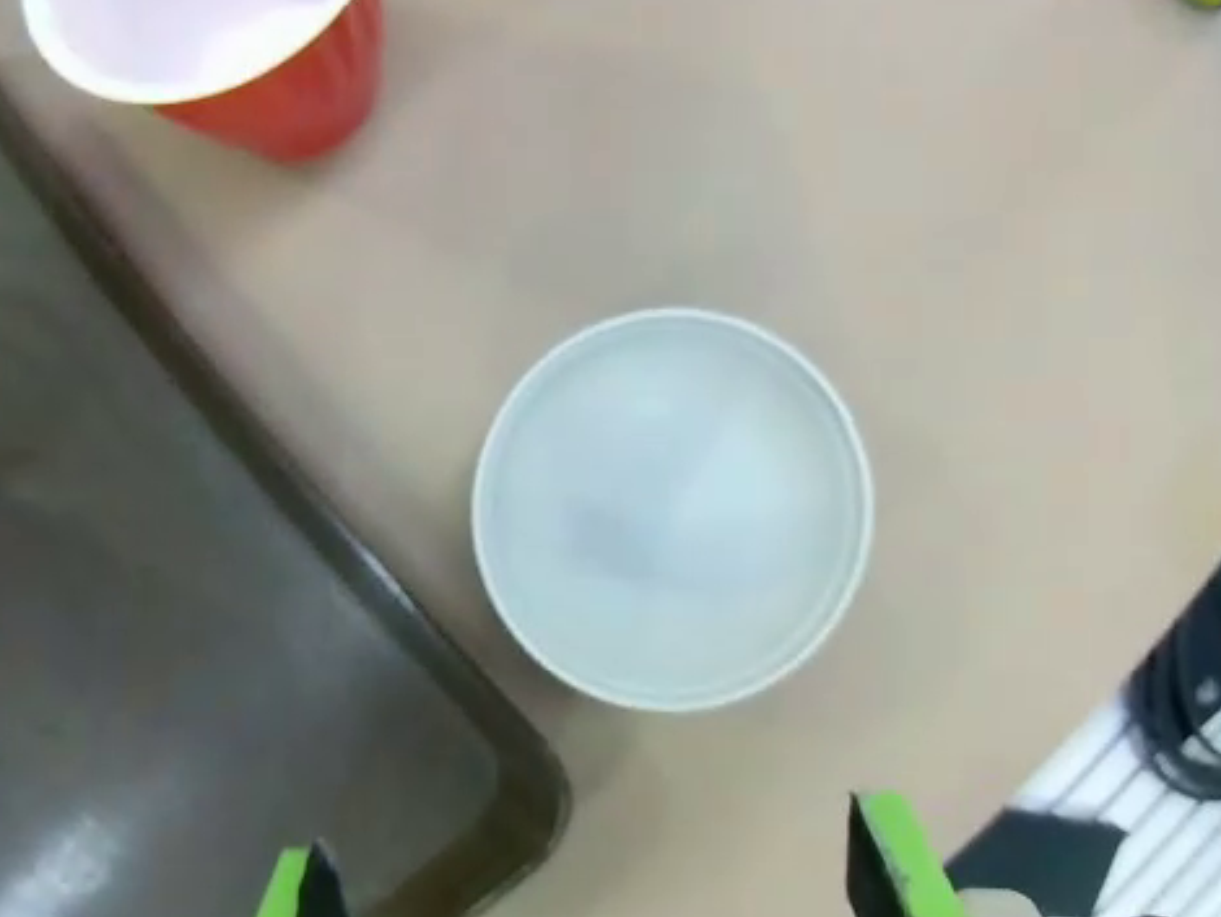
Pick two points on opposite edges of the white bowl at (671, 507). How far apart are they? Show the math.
True size ~ 12.1 cm
Opposite edges: (672, 310), (672, 710)
Size in pixels = 710 - 310 = 400 px
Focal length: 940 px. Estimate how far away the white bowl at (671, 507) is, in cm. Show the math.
Distance from the camera = focal length * true size / size in pixels = 940 * 12.1 / 400 = 28.4 cm
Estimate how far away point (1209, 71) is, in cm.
29.2
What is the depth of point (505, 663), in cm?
30.7
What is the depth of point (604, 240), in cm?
29.2
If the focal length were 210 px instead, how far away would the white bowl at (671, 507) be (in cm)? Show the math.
Distance from the camera = focal length * true size / size in pixels = 210 * 12.1 / 400 = 6.4 cm
